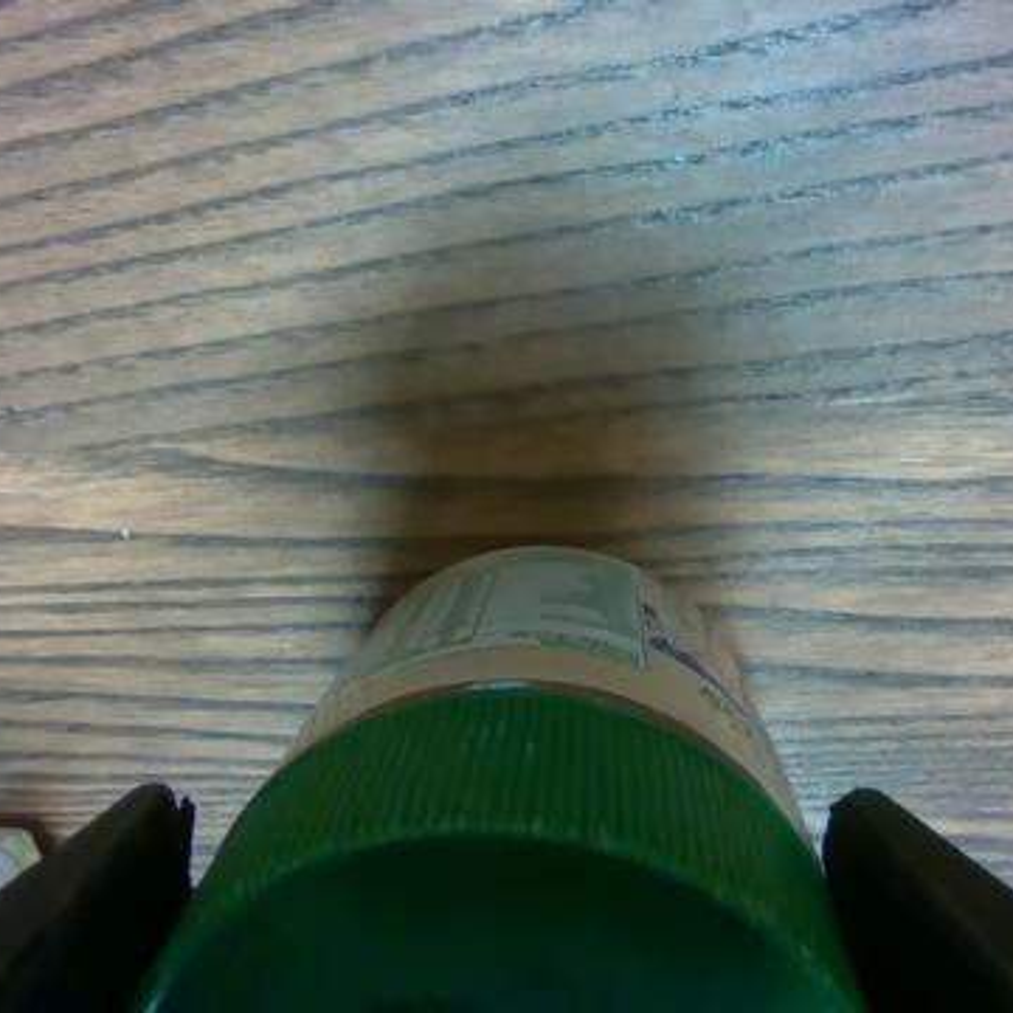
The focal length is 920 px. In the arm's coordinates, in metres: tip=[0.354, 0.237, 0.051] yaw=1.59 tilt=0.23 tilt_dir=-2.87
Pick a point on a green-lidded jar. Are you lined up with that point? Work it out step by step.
Green-lidded jar: pixel (519, 842)
Going straight down, the gripper lands at: (554, 641)
Offset right in the picture ≈ 0.001 m
Offset up in the picture ≈ 0.017 m, after correcting for the viewing angle (in raw pixels, the point is below the landing spot)
Picture right, in the arm's axes = (cos(yaw), sin(yaw)) = (cos(1.59), sin(1.59)) = (-0.019, 1.000)
Picture up, in the arm's axes = (-sin(yaw), cos(yaw)) = (-1.000, -0.019)
Move = offset right × picture right + offset up × picture up = 0.001 × (-0.019, 1.000) + 0.017 × (-1.000, -0.019) = (-0.017, 0.001) m
Goal = tip + move = (0.354, 0.237) + (-0.017, 0.001) = (0.337, 0.238) m
Length of the move = √((-0.017)² + 0.001²) = 0.017 m
Lined up (within 0.02 m)? 0.017 < 0.02, so yes
